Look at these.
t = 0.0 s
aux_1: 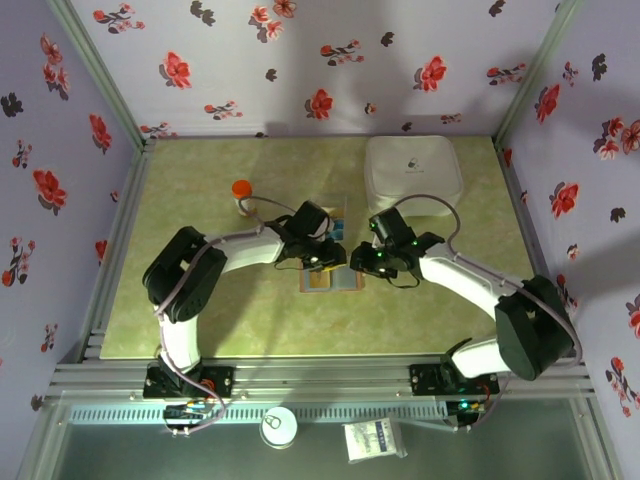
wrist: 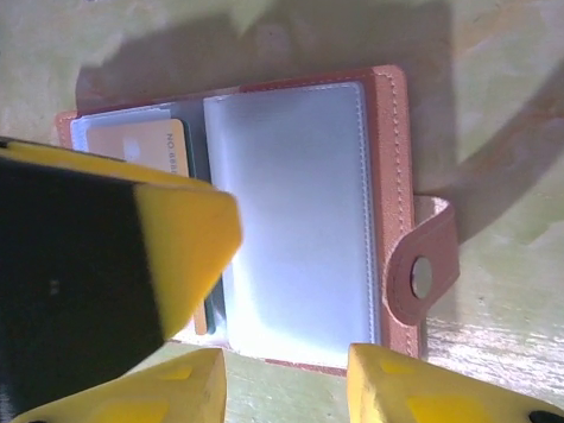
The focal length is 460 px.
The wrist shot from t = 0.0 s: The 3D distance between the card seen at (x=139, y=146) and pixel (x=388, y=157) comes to 9.6 cm.
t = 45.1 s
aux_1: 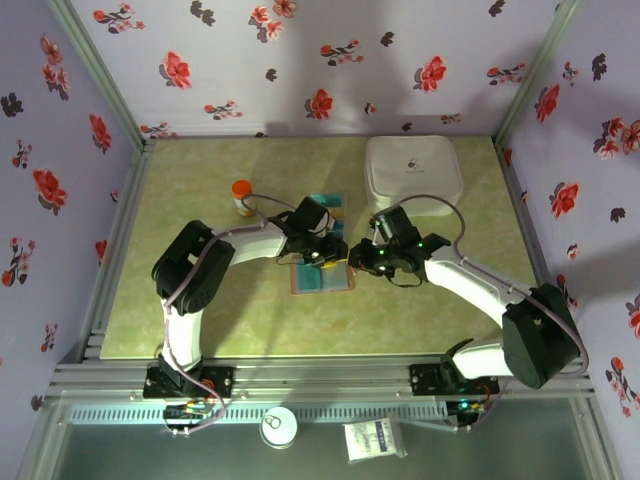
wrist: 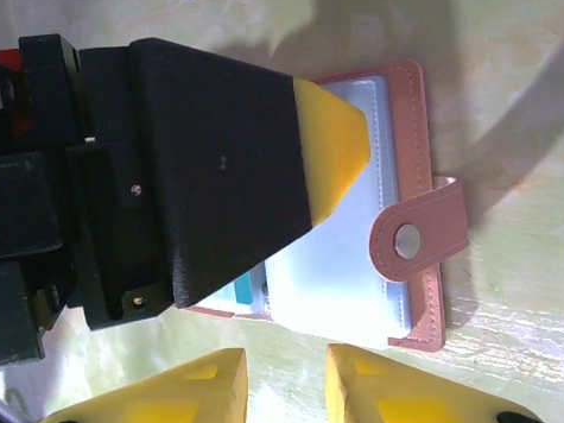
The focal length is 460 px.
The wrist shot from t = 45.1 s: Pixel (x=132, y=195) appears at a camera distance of 9.9 cm.
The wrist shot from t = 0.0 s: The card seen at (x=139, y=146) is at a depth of 18.0 cm.
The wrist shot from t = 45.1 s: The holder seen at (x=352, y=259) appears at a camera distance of 17.4 cm.
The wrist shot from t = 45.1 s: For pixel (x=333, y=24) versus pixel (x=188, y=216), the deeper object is pixel (x=333, y=24).
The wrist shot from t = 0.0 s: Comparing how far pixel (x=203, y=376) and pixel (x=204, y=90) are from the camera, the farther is pixel (x=204, y=90).
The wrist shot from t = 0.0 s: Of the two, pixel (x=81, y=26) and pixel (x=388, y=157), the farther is pixel (x=81, y=26).
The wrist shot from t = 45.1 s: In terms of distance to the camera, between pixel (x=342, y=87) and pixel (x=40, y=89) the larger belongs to pixel (x=342, y=87).
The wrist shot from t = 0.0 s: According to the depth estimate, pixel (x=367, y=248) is 14.9 cm from the camera.
